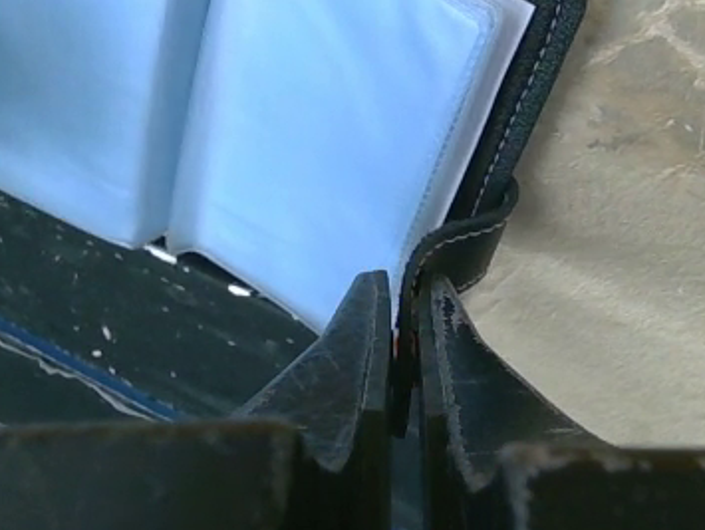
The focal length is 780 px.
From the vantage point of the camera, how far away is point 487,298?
17.8 centimetres

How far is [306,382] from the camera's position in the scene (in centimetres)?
9.4

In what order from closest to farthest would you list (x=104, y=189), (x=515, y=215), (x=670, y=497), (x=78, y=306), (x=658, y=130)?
(x=670, y=497)
(x=658, y=130)
(x=515, y=215)
(x=104, y=189)
(x=78, y=306)

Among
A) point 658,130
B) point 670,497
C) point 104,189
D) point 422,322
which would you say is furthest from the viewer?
point 104,189

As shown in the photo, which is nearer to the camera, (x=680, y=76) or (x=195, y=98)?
(x=680, y=76)

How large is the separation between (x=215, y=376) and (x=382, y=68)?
120 mm

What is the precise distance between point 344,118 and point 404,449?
0.099 meters

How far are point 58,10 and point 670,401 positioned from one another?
156mm

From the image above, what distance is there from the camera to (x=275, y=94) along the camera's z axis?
157 mm

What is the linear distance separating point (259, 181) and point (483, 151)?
52 millimetres

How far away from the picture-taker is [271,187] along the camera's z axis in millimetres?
171

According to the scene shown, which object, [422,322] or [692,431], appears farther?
[692,431]

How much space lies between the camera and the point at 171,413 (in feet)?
0.813

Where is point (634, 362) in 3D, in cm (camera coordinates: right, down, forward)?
(6.2, 2.2, 17.1)

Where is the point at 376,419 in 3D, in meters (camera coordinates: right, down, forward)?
(0.003, 0.016, 0.082)

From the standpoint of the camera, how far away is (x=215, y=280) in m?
0.209

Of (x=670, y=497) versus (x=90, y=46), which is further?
(x=90, y=46)

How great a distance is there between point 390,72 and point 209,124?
46 mm

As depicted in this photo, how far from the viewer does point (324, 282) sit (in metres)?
0.179

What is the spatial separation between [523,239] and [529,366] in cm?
3.5

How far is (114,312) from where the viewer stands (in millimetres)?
235

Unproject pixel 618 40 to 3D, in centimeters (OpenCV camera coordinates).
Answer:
(4.7, -4.0, 13.3)

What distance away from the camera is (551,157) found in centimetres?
15.2
